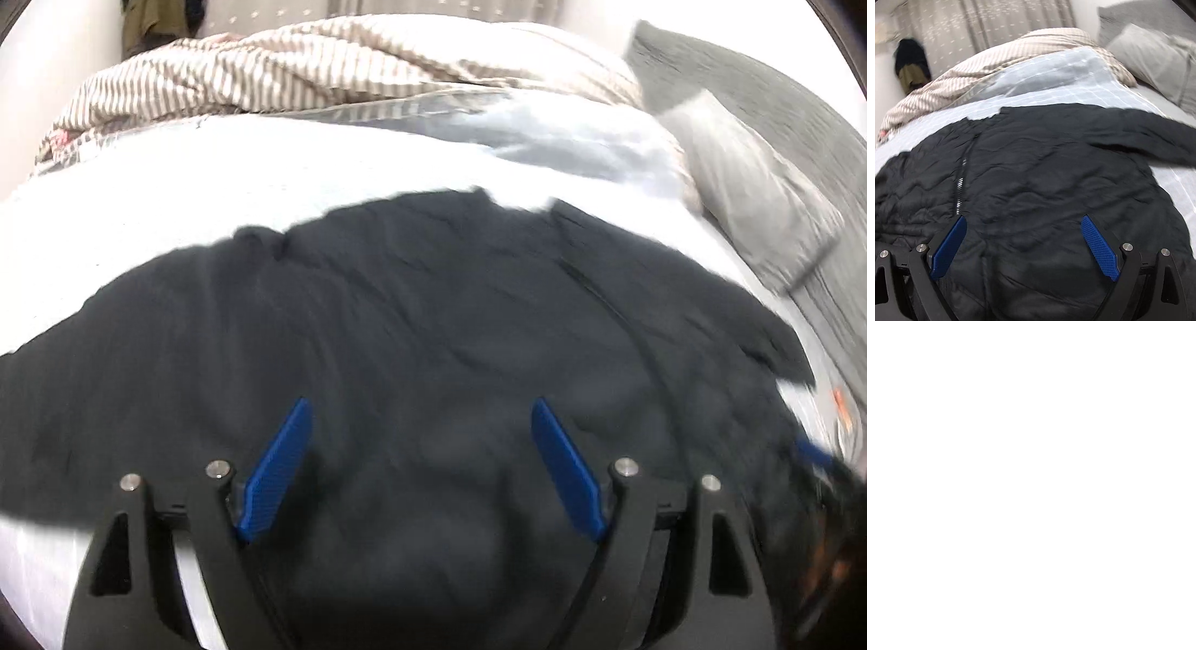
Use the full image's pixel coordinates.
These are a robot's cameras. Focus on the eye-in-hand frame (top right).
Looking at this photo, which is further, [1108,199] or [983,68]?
[983,68]

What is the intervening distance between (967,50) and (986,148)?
6.782 ft

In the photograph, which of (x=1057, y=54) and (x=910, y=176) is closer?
(x=910, y=176)

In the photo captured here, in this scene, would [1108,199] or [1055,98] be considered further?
[1055,98]

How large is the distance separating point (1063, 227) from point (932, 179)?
9.35 inches

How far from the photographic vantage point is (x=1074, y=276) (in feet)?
0.328

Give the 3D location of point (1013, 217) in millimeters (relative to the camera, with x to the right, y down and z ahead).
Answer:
(-26, 68, 171)

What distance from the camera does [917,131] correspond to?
0.564 meters

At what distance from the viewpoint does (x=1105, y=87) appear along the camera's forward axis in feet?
1.700

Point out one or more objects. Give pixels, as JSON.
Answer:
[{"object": "grey pillow", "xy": [1159, 62]}, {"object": "pale dotted curtain", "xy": [987, 22]}]

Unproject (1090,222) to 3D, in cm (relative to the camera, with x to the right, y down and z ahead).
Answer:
(3.8, 4.2, 9.3)

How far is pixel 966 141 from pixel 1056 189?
0.222 m

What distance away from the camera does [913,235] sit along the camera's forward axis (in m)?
0.153

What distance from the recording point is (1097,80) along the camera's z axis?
54.6cm

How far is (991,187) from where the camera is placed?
0.705ft

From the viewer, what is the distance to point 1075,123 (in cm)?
30.3

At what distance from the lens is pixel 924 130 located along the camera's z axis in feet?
1.790

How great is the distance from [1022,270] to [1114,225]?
101 millimetres
